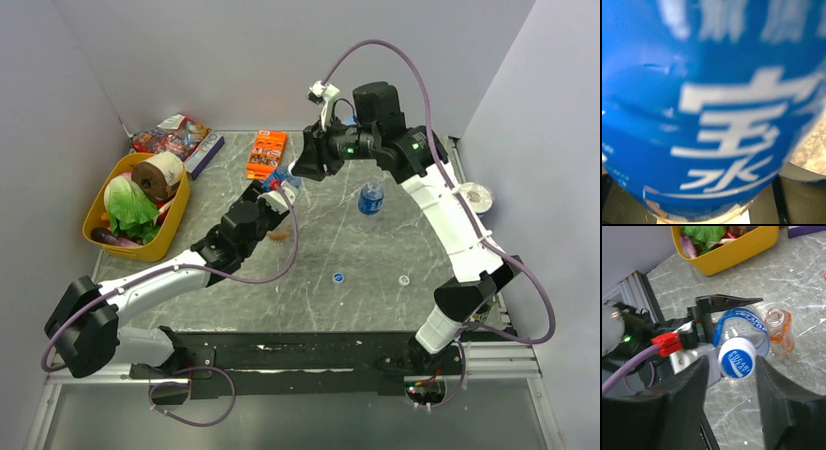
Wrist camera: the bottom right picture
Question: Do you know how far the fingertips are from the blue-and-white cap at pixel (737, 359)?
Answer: 0.4 in.

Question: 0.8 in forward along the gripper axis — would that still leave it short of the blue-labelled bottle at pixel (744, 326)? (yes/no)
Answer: Yes.

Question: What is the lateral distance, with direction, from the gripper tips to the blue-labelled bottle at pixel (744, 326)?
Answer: Right by 0.4 in.

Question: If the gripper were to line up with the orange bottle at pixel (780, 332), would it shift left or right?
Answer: Right.

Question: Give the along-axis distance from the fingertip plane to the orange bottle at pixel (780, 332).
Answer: 5.5 in.

